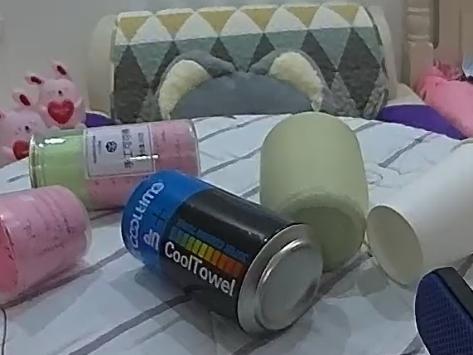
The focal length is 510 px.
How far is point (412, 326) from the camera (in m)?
0.240
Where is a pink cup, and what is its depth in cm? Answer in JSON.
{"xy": [21, 239], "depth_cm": 26.9}
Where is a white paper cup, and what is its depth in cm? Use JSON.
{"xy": [468, 201], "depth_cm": 26.5}
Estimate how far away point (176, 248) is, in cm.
26.7
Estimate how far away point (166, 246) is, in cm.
27.4
